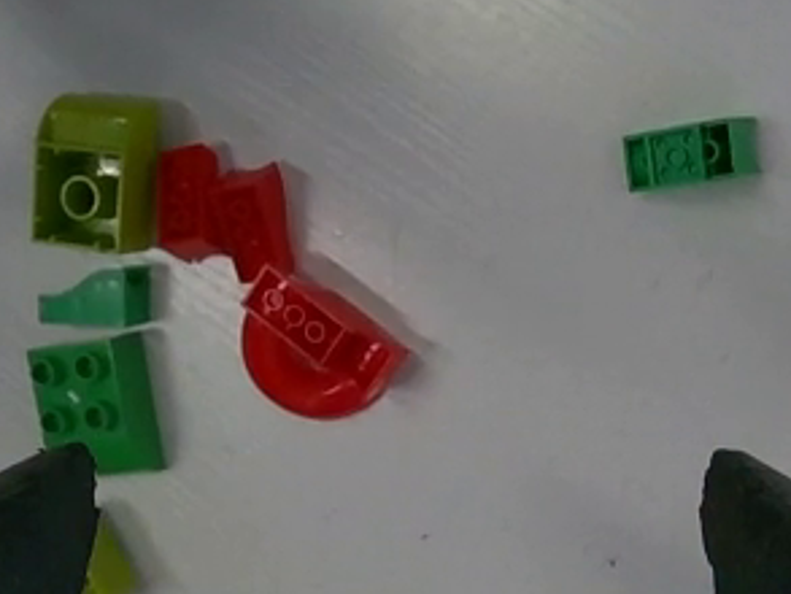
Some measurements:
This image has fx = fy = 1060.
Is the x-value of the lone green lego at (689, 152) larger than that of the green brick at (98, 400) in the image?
yes
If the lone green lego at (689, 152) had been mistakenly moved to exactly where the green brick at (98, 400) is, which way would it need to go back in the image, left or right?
right
